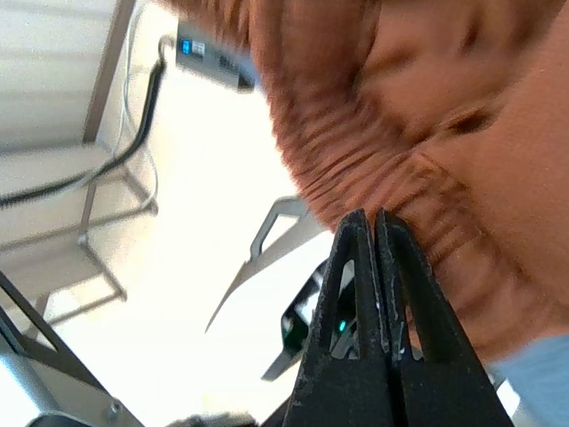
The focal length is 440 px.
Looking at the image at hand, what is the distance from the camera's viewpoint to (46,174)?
1.375 meters

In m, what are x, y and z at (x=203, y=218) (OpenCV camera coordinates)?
(-0.230, 0.015, 1.317)

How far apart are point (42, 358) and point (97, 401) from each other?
0.049m

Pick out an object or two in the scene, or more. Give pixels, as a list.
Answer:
- ribbed waistband [335, 150]

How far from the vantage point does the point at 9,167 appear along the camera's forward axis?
4.387 ft

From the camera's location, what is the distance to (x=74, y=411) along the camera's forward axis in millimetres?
306

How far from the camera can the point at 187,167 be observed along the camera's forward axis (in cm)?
131.7

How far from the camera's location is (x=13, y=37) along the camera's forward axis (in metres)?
1.117

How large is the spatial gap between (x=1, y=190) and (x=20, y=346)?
113.9 cm

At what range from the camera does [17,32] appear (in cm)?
110.9

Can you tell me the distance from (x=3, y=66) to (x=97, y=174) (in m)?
0.378

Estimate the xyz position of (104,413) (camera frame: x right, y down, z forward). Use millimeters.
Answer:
(-127, 142, 322)

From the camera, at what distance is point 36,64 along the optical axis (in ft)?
3.933

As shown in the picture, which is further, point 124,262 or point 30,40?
point 124,262

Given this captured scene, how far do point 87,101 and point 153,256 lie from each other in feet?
1.696

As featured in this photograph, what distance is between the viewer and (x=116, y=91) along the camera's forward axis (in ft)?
4.630

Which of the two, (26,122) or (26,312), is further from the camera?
(26,122)
